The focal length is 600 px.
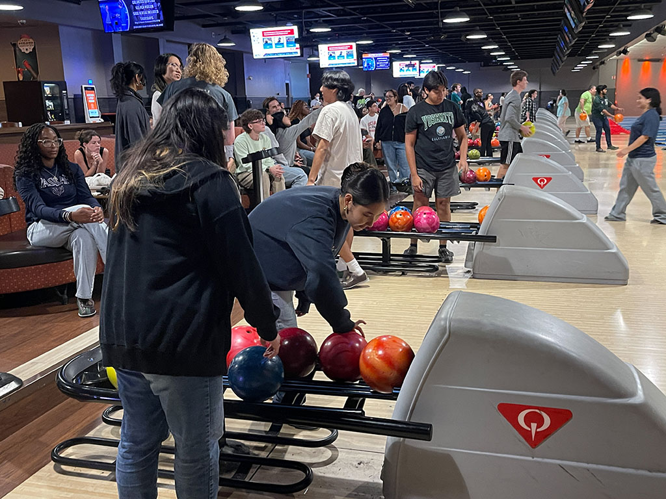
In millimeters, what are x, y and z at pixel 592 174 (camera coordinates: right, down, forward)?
(4553, -1316, 10594)

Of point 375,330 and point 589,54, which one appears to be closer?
point 375,330

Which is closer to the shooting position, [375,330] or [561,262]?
[375,330]

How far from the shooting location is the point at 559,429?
6.05 feet

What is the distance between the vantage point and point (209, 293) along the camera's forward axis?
1568 millimetres

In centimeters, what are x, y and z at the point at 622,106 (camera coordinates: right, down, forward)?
(1514, -748, 3166)

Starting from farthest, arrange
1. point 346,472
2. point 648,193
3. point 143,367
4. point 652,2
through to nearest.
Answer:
1. point 652,2
2. point 648,193
3. point 346,472
4. point 143,367

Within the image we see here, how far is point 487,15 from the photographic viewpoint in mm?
16391

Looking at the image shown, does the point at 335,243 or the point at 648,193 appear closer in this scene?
the point at 335,243

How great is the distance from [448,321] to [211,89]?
8.08 ft

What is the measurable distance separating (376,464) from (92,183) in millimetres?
3741

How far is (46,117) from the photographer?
9719 millimetres

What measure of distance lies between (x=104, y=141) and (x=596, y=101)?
1184 centimetres

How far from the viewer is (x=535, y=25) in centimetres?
1853

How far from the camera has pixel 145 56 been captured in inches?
648

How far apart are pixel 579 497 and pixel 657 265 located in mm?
3628

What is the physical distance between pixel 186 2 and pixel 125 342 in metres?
15.0

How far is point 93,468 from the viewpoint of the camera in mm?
2361

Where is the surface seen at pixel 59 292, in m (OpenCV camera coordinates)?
(-1.90, 0.30, 4.20)

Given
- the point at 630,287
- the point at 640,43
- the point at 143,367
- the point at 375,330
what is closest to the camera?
the point at 143,367

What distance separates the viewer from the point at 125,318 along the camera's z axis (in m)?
1.56

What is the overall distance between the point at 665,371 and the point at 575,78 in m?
34.4

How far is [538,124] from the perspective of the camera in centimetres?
1025
